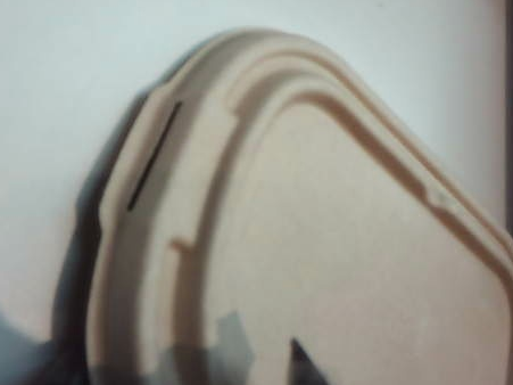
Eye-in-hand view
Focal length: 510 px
How much up or down, in gripper terms, separates the jaws' aim from the lid? Use a full sentence.
Measured in the wrist cam image, the lid's vertical distance from the end effector's aim line is 0.5 centimeters up.

Align with the lid: left or right? Use a full sentence.
To bring the tool in line with the lid, nudge it right.

Ignoring left-right and up-down, how far ahead of the fingers along the gripper's axis is the lid? Use a full sentence.
The forward distance from the fingertips along the approach axis to the lid is 4.0 centimeters.

